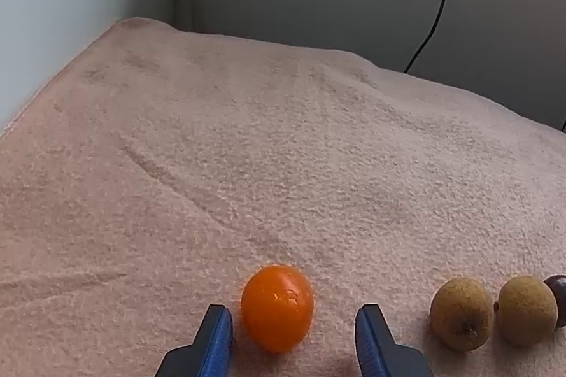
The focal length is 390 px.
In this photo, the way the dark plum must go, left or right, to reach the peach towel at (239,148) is left.
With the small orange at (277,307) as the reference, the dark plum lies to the right in the picture.
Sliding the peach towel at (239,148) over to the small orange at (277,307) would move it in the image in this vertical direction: down.
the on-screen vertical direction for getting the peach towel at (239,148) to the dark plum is down
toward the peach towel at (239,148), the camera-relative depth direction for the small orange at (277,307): farther
